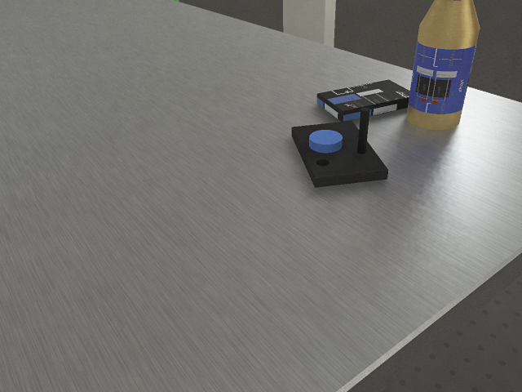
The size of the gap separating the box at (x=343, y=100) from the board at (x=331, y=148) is 1.6 centimetres.
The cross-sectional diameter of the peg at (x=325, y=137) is 2.6 centimetres.
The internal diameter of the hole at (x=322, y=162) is 1.0 centimetres.
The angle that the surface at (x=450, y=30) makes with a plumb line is 22°.
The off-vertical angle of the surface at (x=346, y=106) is 88°.
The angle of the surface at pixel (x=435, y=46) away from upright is 1°.
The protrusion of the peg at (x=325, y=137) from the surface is 0.7 centimetres.
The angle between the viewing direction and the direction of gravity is 56°.
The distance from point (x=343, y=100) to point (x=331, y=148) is 10.2 centimetres.
